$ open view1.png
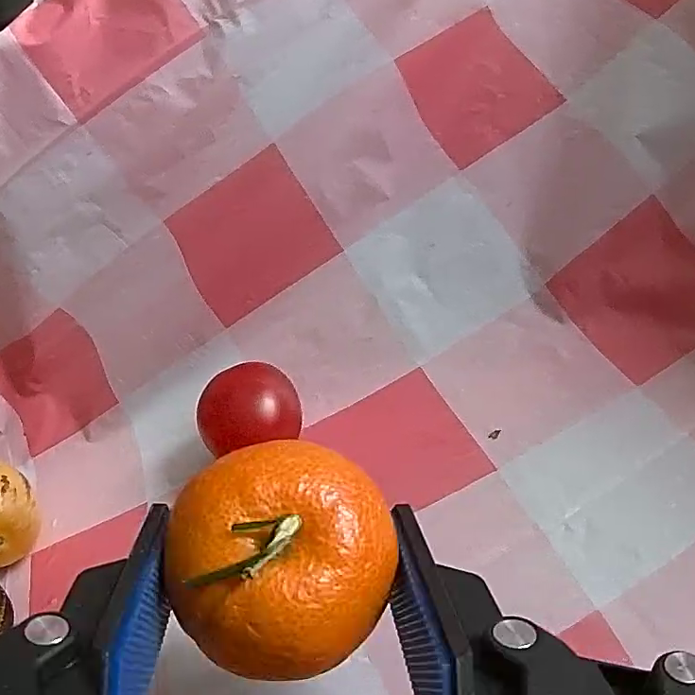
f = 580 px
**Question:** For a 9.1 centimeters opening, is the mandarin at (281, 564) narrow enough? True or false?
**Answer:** true

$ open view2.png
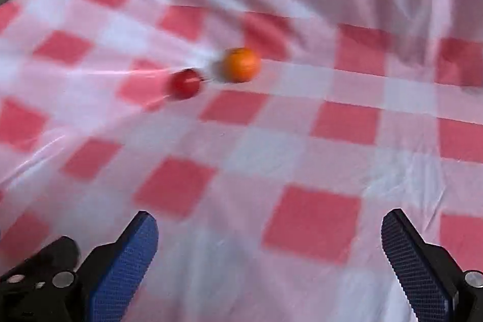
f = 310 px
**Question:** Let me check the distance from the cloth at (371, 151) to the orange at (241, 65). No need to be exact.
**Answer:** 17 centimeters

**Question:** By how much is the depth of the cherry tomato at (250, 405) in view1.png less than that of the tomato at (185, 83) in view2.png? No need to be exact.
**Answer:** 14 centimeters

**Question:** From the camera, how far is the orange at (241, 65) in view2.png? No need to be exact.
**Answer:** 34 centimeters

